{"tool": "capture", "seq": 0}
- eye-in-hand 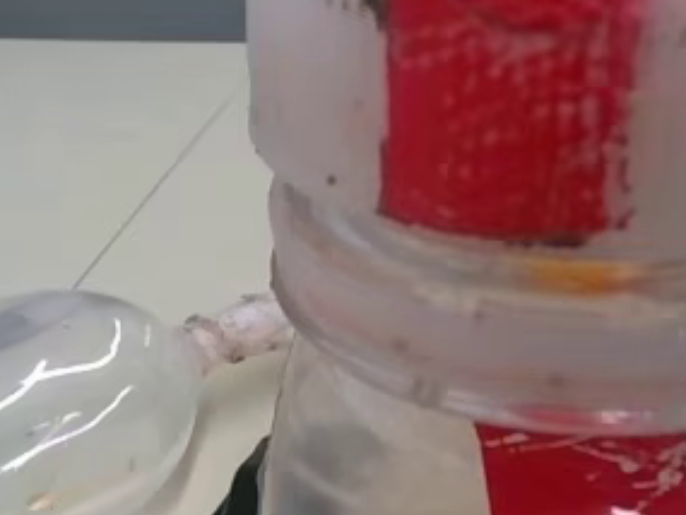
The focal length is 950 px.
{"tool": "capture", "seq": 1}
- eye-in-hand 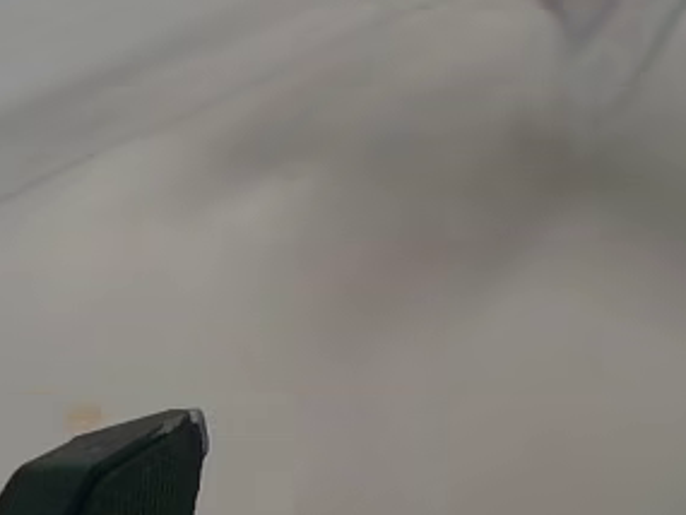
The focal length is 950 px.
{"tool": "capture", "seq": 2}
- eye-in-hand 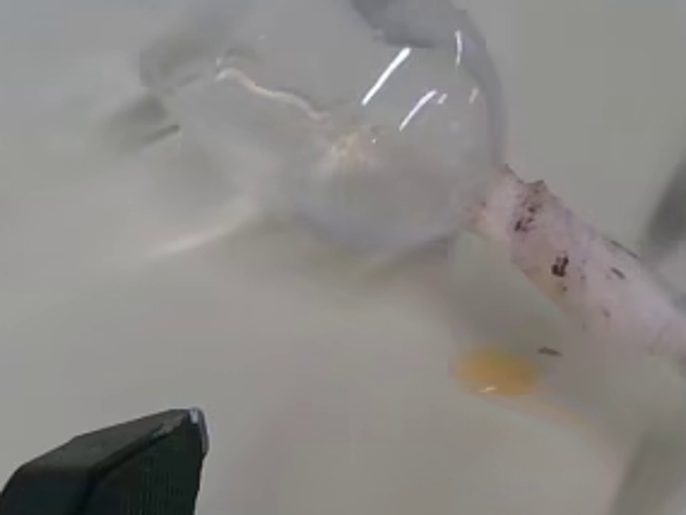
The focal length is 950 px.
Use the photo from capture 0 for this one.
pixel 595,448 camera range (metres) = 0.056
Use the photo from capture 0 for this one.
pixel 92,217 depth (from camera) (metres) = 0.437
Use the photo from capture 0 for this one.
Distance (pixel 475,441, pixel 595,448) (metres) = 0.008
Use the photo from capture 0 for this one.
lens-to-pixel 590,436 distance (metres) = 0.057
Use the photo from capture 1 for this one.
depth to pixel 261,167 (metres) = 0.280
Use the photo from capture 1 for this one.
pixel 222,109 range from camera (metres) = 0.315
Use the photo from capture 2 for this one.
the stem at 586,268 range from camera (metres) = 0.219
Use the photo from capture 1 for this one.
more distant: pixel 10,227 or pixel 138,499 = pixel 10,227
